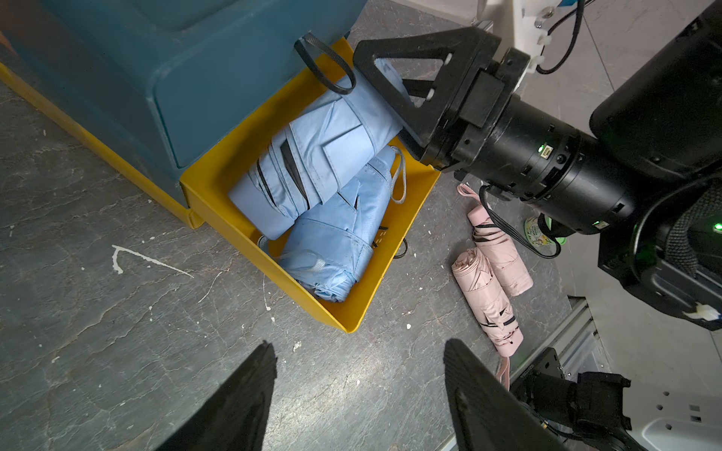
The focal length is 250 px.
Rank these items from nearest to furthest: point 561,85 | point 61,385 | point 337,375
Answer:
point 61,385 < point 337,375 < point 561,85

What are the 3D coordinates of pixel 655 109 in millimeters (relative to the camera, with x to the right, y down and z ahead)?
(142, -48, 121)

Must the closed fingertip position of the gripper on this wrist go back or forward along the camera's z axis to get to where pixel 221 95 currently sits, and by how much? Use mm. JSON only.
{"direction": "forward", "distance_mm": 19}

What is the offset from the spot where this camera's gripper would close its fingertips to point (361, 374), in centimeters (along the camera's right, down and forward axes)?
(0.2, 13.4, 21.8)

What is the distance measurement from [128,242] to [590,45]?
2.856ft

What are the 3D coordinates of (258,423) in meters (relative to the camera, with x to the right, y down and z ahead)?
(-0.033, 0.063, 0.081)

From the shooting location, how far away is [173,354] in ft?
0.758

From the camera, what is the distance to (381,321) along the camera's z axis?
0.343 meters

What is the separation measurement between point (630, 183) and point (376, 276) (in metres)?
0.173

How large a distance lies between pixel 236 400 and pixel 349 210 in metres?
0.164

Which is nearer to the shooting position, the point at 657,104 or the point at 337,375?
the point at 657,104

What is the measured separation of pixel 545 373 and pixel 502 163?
46.9 cm

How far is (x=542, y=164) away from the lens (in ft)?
0.525

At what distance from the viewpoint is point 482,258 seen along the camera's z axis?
1.349ft

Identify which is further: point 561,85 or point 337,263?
point 561,85

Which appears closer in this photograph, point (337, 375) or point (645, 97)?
point (645, 97)

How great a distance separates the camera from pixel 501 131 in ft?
0.517

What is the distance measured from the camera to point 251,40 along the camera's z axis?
0.104 m

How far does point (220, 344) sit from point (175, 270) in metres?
0.081

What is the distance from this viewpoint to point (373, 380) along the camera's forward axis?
1.046 ft

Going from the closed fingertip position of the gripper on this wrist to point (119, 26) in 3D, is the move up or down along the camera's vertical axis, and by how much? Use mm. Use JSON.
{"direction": "up", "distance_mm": 101}

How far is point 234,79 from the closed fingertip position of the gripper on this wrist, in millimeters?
123

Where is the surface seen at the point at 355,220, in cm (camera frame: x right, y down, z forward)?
(-0.4, 0.4, 22.1)

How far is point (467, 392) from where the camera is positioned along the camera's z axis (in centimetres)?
7.7

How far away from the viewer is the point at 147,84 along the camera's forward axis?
0.076 meters

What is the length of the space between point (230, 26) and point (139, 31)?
27mm

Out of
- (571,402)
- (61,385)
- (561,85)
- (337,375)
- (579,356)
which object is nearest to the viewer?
(61,385)
